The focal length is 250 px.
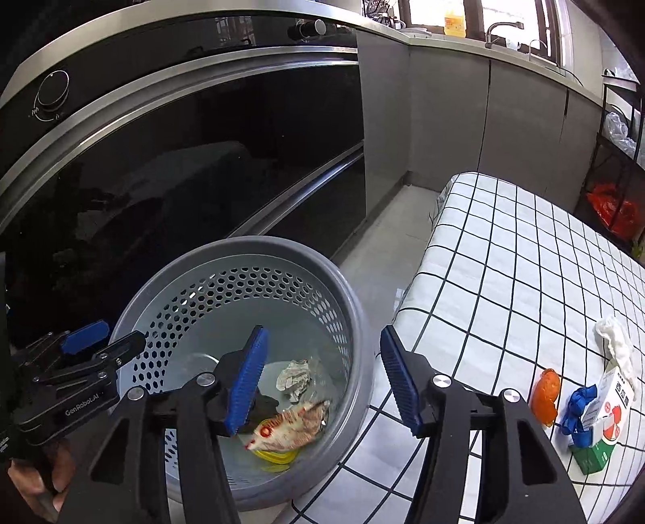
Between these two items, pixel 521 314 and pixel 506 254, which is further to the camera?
pixel 506 254

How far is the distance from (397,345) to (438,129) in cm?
117.0

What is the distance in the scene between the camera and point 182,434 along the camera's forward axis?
0.162 ft

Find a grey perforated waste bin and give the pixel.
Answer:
(355, 306)

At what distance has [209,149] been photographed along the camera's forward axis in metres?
0.305

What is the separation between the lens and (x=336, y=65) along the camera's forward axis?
0.428 m

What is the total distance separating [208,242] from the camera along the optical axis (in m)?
0.376

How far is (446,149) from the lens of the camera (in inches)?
37.31

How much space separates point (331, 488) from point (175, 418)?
123mm

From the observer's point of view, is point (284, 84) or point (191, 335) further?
point (284, 84)

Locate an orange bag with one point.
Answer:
(611, 207)

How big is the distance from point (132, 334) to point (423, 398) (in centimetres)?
20.0

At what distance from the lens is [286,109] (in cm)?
38.8

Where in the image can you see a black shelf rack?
(621, 161)

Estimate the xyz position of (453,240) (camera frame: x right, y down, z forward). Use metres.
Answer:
(0.155, -0.042, 0.266)

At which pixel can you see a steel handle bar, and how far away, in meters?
[298, 194], 0.539 meters

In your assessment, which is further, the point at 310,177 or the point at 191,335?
the point at 310,177

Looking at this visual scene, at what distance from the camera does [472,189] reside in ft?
1.131

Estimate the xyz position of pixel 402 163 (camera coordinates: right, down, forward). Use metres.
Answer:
(0.372, -0.528, 1.046)

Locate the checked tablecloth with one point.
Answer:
(504,258)

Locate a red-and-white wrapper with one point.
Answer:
(290, 427)

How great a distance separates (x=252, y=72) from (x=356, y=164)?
45.3cm

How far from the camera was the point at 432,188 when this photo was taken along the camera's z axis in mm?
1136
